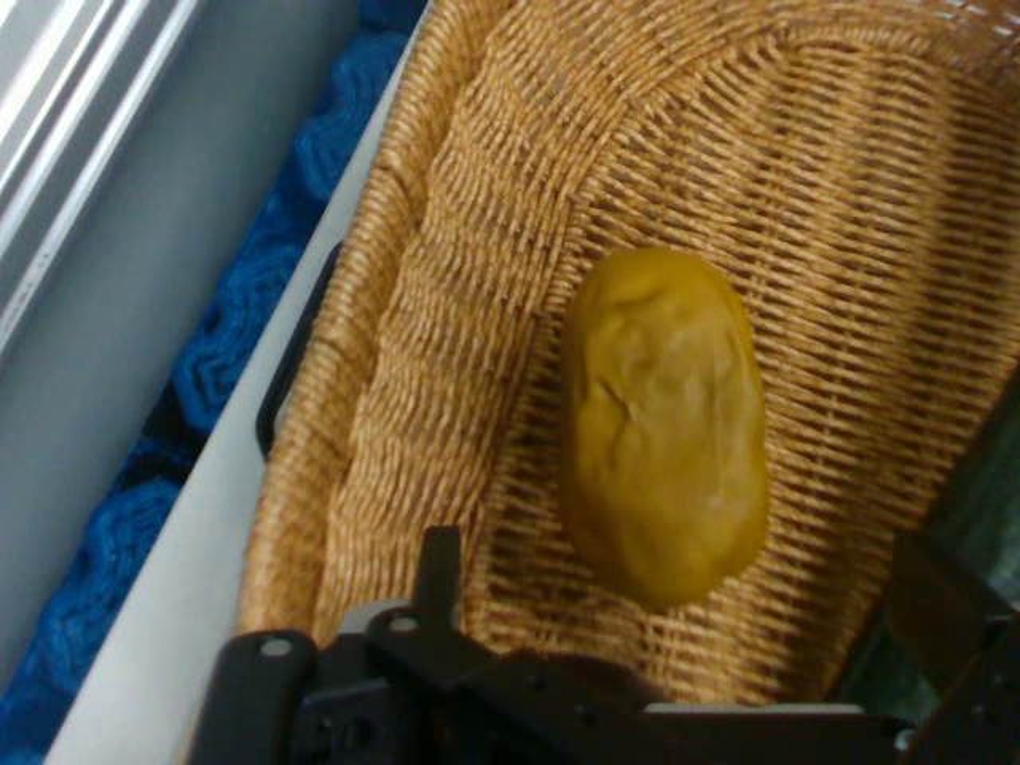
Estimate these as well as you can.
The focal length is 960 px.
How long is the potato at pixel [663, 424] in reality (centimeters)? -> It comes to about 9.2 centimeters.
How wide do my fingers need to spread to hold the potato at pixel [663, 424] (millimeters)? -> Around 49 millimeters across.
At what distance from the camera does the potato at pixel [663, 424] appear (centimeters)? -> Maybe 23.1 centimeters.
